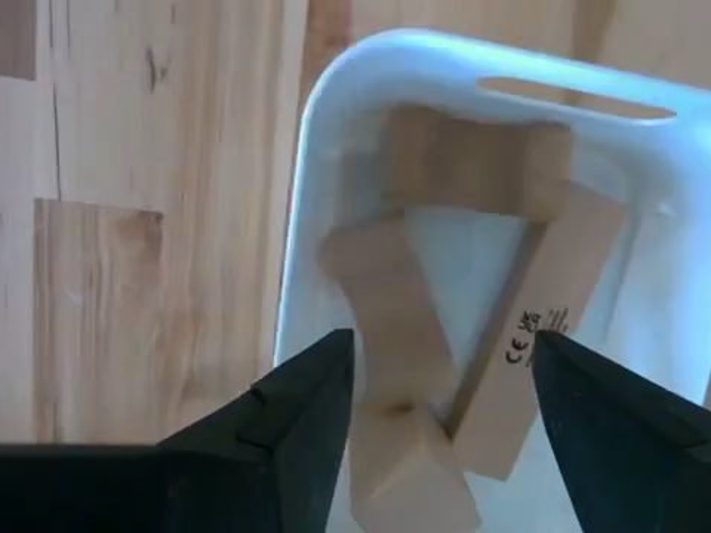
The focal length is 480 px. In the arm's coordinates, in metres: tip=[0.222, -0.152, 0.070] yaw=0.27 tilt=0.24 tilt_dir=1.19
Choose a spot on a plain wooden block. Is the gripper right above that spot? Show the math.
Plain wooden block: at (495, 406)
Where the gripper would land: (401, 283)
Offset right in the picture ≈ 0.035 m
Offset up in the picture ≈ -0.048 m
Picture right, in the arm's axes = (cos(yaw), sin(yaw)) = (cos(0.27), sin(0.27)) = (0.964, 0.267)
Picture up, in the arm's axes = (-sin(yaw), cos(yaw)) = (-0.267, 0.964)
Move = offset right · picture right + offset up · picture up = 0.035 · (0.964, 0.267) + (-0.048) · (-0.267, 0.964) = (0.047, -0.037) m
Goal = tip + move = (0.222, -0.152) + (0.047, -0.037) = (0.269, -0.189) m
Distance to move = √(0.047² + (-0.037)²) = 0.060 m
Lined up (within 0.02 m)? 0.060 ≥ 0.02, so no
